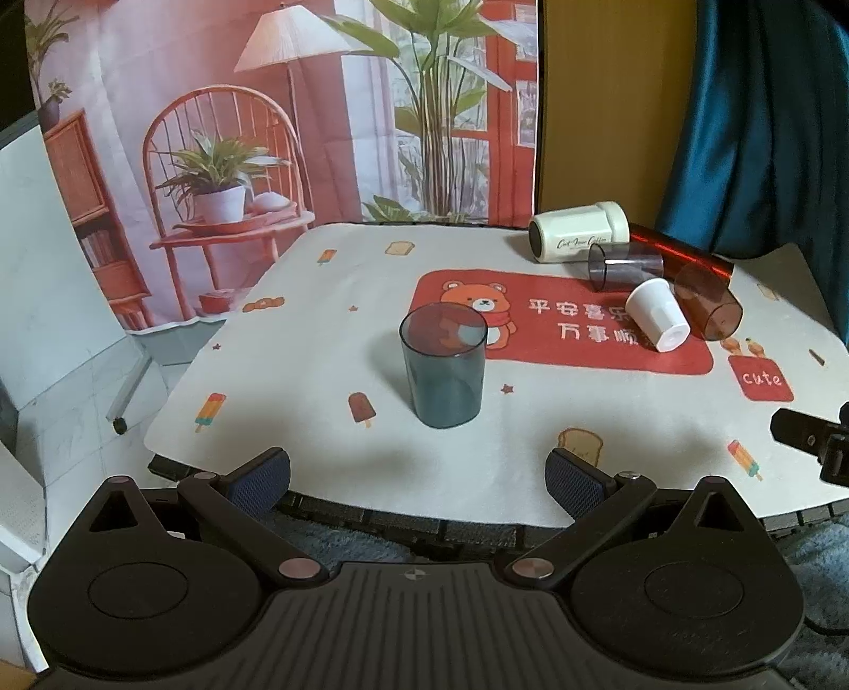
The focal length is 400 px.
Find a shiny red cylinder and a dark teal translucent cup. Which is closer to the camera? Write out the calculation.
Shiny red cylinder: pixel (682, 252), depth ~ 45.8 cm
Dark teal translucent cup: pixel (442, 368), depth ~ 29.4 cm
Depths: 29.4 < 45.8
Closer: dark teal translucent cup
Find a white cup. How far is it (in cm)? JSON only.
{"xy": [658, 315], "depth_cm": 37.8}
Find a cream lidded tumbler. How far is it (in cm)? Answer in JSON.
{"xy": [578, 230], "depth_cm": 49.6}
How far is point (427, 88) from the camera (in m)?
0.640
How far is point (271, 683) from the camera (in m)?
0.034
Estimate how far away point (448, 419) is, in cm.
33.7
